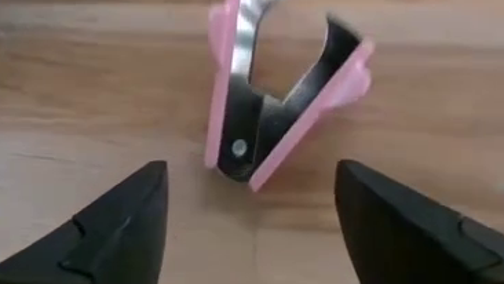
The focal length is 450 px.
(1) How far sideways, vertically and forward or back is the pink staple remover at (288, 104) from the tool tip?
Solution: 11 millimeters to the right, 7 millimeters up, 33 millimeters forward
